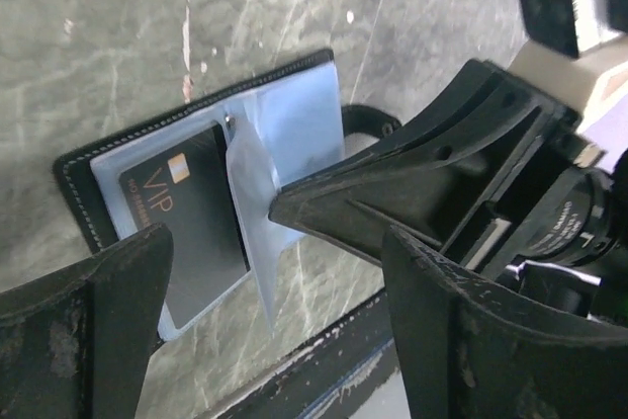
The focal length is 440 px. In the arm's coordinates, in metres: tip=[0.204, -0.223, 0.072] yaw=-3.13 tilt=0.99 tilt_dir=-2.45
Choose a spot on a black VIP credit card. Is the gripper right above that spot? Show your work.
Black VIP credit card: pixel (175, 190)
Going straight down, the gripper lands at: (173, 189)
Gap right in the image ≈ 0.001 m
Gap up in the image ≈ -0.001 m
Image right, in the arm's axes = (cos(yaw), sin(yaw)) = (cos(-3.13), sin(-3.13)) = (-1.000, -0.012)
Image up, in the arm's axes = (-sin(yaw), cos(yaw)) = (0.012, -1.000)
Move = gap right * image right + gap up * image up = 0.001 * (-1.000, -0.012) + (-0.001) * (0.012, -1.000) = (-0.001, 0.001) m
Goal = tip + move = (0.204, -0.223) + (-0.001, 0.001) = (0.203, -0.222) m
Distance to move = sqrt((-0.001)^2 + 0.001^2) = 0.001 m
Lined up (within 0.02 m)? 0.001 < 0.02, so yes
